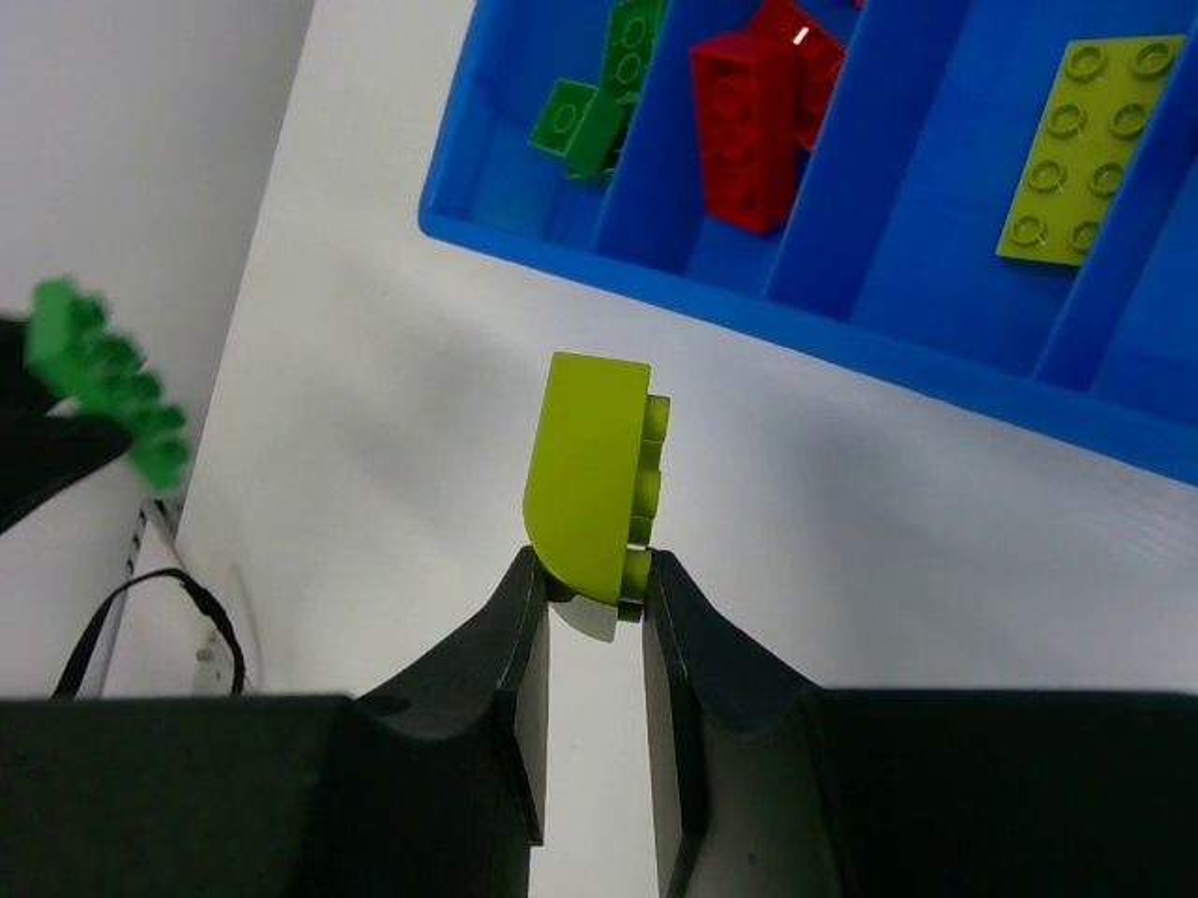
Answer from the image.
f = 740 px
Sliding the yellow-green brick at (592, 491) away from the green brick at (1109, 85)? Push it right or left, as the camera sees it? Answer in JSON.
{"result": "left"}

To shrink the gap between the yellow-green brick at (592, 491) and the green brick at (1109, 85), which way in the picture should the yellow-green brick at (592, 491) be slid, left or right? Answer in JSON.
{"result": "right"}

